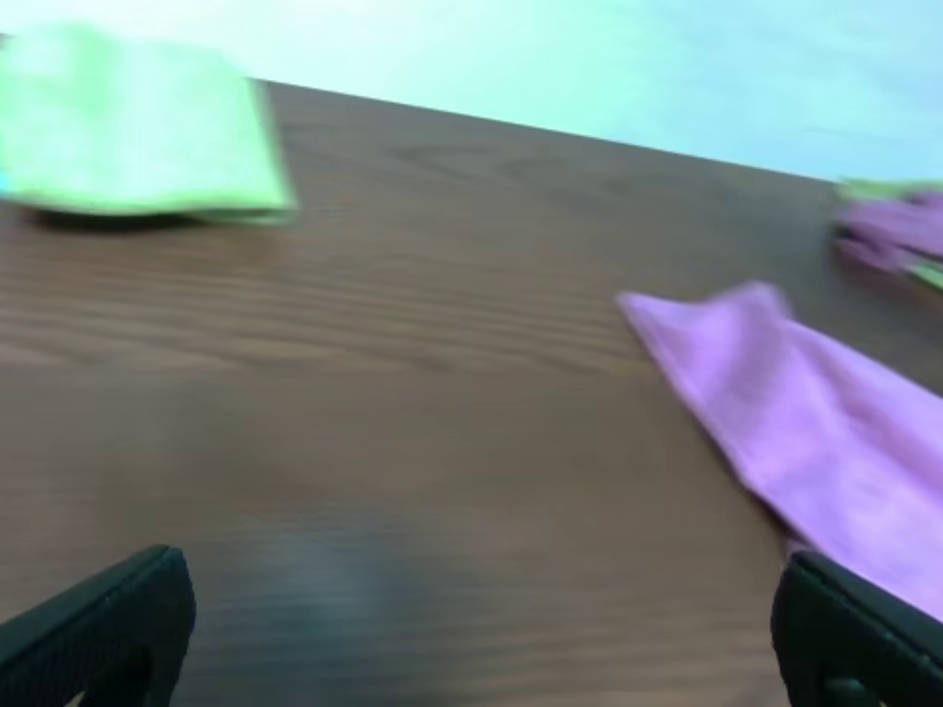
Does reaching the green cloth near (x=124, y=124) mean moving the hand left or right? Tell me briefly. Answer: Confirmed: left.
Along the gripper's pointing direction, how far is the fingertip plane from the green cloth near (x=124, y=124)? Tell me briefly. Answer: 11.3 inches.
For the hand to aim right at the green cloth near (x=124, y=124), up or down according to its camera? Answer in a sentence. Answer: Move up in the image.
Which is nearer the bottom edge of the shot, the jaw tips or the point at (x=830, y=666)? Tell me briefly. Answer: The point at (x=830, y=666) is closer to the bottom edge than the jaw tips.
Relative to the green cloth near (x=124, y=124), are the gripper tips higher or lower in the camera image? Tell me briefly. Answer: In the camera image, the gripper tips appear lower than the green cloth near (x=124, y=124).
